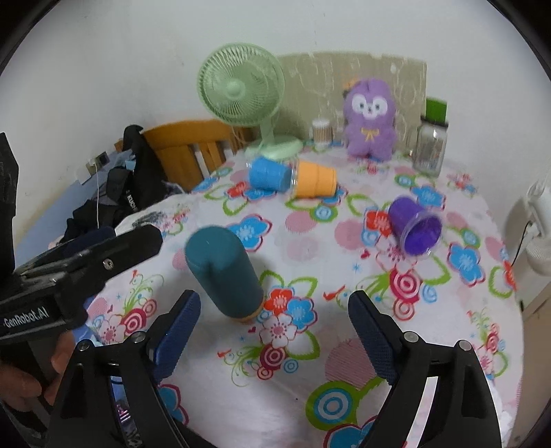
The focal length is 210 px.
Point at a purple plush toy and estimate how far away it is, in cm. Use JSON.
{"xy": [370, 108], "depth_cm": 41.1}
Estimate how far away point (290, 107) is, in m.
0.57
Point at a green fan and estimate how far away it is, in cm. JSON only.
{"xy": [240, 81], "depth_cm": 36.7}
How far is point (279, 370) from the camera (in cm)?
19.1
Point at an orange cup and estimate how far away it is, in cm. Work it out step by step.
Location: (316, 181)
Opposite edges: (314, 197), (318, 164)
Apparent span = √((318 - 314)² + (197 - 164)²) = 33 px
Real span ≈ 6.0 cm
Depth = focal length × real span / apparent span = 210 × 6.0 / 33 = 38.2 cm
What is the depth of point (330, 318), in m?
0.23
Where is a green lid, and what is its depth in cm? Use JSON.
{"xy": [435, 108], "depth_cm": 29.2}
